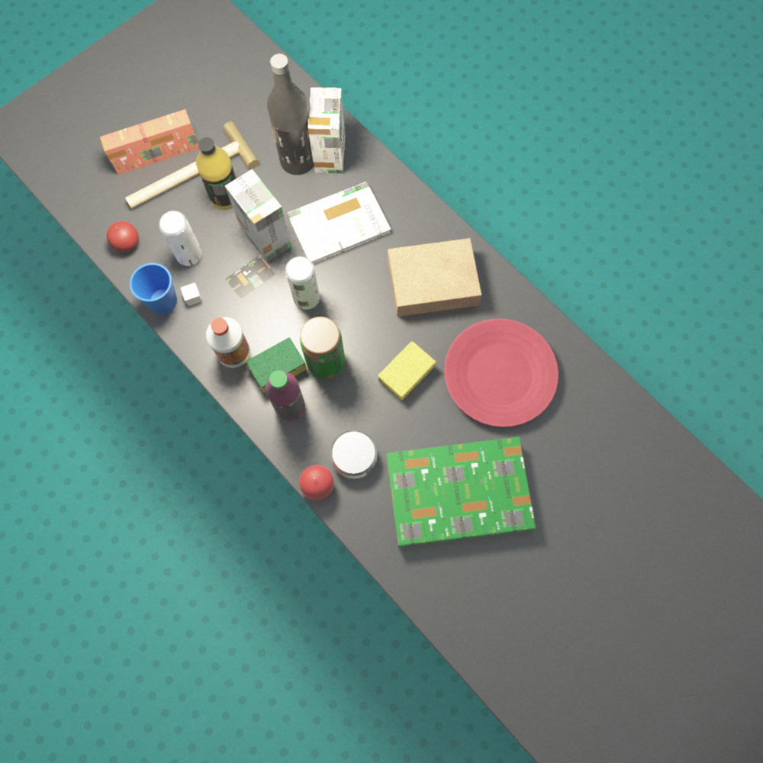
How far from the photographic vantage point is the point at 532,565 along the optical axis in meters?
1.407

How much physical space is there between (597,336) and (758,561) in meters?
0.897

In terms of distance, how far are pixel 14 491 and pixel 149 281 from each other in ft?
2.869

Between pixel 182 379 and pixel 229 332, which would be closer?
pixel 229 332

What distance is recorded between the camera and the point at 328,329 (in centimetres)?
139.8

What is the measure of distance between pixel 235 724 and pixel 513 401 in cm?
106.1

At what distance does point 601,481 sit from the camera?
145.2 centimetres

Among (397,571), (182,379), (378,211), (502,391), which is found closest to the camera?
(397,571)

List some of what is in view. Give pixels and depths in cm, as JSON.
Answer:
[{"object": "bottle", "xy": [289, 120], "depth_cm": 147.7}, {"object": "cup", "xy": [154, 287], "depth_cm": 155.8}]

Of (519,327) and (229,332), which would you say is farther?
(519,327)

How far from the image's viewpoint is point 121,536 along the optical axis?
2.025 m

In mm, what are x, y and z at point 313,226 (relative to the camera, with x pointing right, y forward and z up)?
(-137, 1598, 313)

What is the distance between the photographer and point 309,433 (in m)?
1.484

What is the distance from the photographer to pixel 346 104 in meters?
2.418

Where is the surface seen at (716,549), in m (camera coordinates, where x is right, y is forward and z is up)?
(0.601, 1.413, -0.301)

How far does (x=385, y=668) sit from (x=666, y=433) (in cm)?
91.4

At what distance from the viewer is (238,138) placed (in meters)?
1.651

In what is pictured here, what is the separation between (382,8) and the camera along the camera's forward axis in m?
2.527
